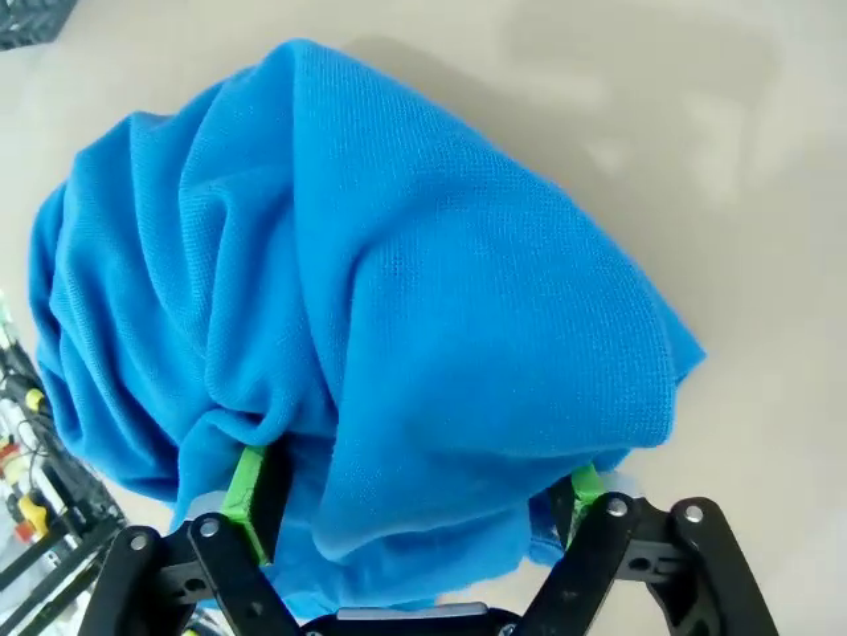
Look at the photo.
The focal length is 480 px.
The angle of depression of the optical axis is 60 deg.
